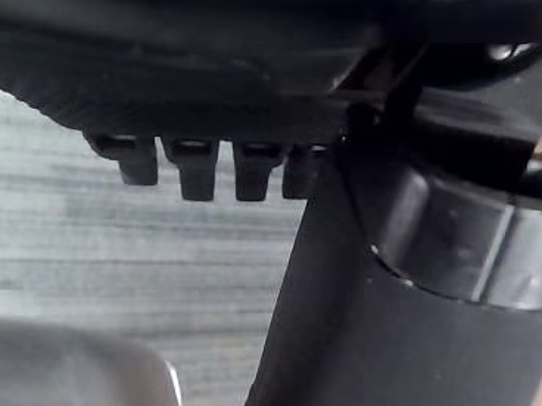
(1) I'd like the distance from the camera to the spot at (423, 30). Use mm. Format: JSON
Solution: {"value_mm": 47}
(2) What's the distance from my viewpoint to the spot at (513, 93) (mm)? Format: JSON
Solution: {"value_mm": 53}
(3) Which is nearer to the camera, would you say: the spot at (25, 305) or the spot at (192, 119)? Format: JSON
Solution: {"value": "spot at (192, 119)"}
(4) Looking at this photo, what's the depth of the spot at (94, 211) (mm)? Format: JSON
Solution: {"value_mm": 560}
